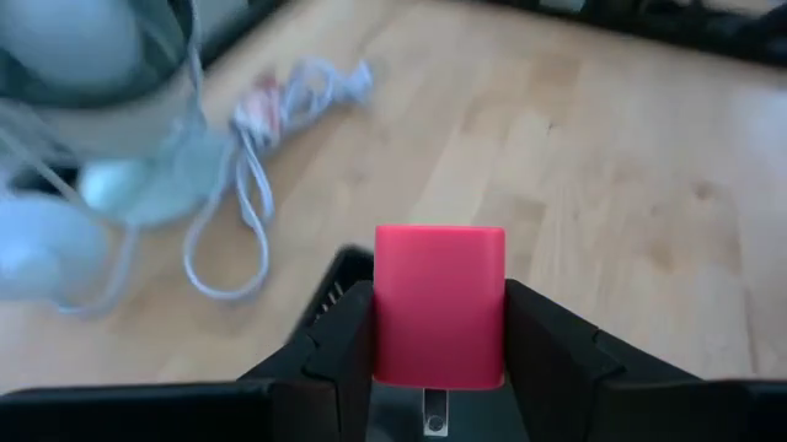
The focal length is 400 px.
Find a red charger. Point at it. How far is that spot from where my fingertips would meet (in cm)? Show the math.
Where the fingertips would meet: pixel (433, 294), depth ≈ 11.0 cm
Red charger: pixel (438, 263), depth ≈ 10.2 cm
Ahead = object depth − fingertip depth = 10.2 − 11.0 = -0.8 cm
Right of the fingertips ≈ 0.0 cm
Down from the fingertips ≈ -0.9 cm
Distance = √(ahead² + right² + down²) = √((-0.8)² + 0.0² + (-0.9)²) = 1.2 cm
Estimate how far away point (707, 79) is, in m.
0.415
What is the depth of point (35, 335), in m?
0.246
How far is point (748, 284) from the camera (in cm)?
27.5
